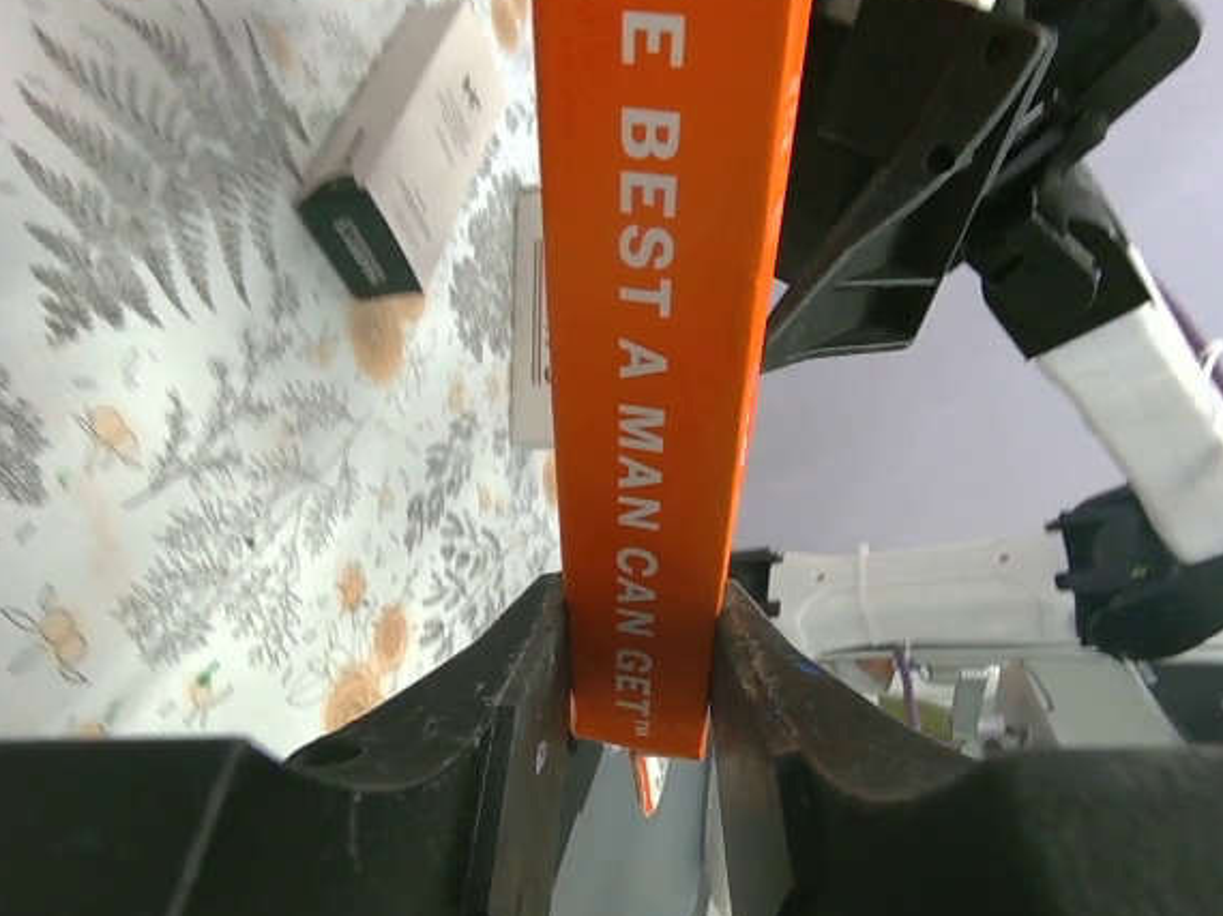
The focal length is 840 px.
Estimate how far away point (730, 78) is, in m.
0.078
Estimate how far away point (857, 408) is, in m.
0.837
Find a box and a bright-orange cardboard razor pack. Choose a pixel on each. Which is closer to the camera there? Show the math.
Box: at (385, 187), depth ≈ 33.9 cm
Bright-orange cardboard razor pack: at (670, 65), depth ≈ 7.8 cm
Compare the depths: 7.8 < 33.9
Answer: bright-orange cardboard razor pack
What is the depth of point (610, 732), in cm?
14.8
